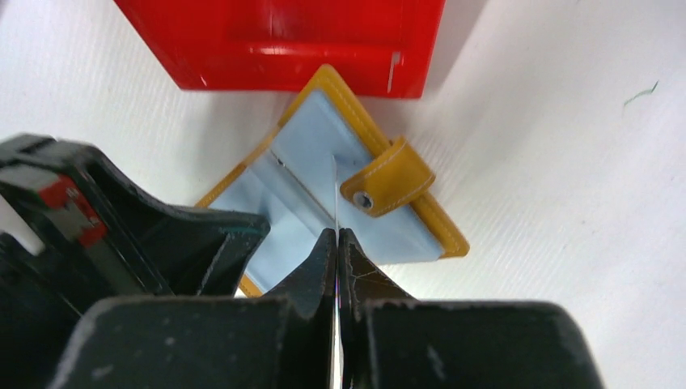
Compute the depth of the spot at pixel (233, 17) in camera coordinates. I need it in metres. Approx. 0.189 m.
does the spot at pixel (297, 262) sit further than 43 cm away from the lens No.
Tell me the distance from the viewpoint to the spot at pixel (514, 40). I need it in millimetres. Approx. 178 mm.
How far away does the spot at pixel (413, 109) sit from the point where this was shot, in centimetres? Approx. 19.3 cm.
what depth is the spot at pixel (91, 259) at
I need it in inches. Approx. 3.8 in.
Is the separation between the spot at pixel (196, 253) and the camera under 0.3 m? Yes.
